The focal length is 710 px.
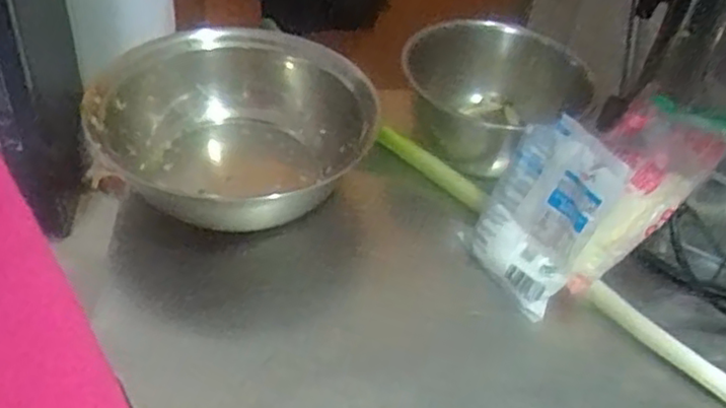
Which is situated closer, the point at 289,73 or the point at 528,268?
the point at 528,268

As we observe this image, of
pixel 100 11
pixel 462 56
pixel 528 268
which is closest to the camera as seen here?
pixel 528 268

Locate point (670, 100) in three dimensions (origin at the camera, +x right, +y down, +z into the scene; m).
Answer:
(0.259, -0.087, 0.602)

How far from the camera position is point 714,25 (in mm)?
694

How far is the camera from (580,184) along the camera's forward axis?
1.915 ft

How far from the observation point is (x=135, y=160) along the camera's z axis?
710 mm

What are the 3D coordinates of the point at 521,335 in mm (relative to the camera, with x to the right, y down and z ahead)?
(135, 112, 608)

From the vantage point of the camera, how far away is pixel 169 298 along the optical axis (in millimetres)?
614

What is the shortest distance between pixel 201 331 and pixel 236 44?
12.14 inches

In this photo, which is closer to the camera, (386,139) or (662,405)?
(662,405)

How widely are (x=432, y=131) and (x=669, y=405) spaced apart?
34.3 centimetres

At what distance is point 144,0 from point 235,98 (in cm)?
98.8

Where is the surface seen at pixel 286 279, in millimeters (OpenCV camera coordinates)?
(-70, 69, 649)

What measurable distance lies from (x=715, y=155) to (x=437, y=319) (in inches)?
10.43

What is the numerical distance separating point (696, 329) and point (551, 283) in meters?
0.16

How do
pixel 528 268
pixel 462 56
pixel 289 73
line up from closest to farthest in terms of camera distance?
pixel 528 268 < pixel 289 73 < pixel 462 56

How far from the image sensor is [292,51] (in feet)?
2.45

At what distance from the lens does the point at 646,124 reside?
59.8cm

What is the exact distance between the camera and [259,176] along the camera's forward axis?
745 mm

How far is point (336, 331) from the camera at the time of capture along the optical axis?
1.971ft

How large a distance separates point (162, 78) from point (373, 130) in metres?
0.22

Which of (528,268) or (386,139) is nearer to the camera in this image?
(528,268)

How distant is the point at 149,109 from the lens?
71.7cm
